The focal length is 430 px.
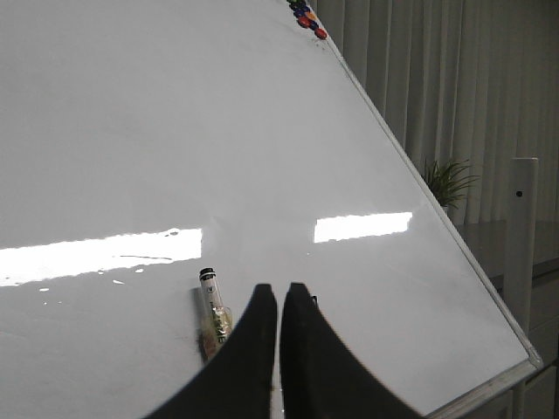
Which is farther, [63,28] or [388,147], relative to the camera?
[388,147]

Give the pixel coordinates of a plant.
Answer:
(447, 179)

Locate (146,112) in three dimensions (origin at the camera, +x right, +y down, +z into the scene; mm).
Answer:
(-155, -93, 501)

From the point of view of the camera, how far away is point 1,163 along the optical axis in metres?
0.371

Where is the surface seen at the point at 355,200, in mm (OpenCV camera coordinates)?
(108, 12, 622)

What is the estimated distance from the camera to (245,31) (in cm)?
74.6

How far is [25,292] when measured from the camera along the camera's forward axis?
0.324 m

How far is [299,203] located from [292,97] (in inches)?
8.88

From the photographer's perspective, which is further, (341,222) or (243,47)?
(243,47)

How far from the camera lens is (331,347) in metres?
0.083

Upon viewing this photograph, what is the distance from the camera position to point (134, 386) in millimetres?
327

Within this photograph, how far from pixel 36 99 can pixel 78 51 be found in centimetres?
9.8

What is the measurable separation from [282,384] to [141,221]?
337 mm

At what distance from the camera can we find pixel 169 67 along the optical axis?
0.574 m

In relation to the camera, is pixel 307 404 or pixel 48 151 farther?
pixel 48 151

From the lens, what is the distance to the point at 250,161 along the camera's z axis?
1.798ft

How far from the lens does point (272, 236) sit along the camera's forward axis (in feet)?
1.609

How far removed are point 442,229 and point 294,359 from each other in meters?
0.678
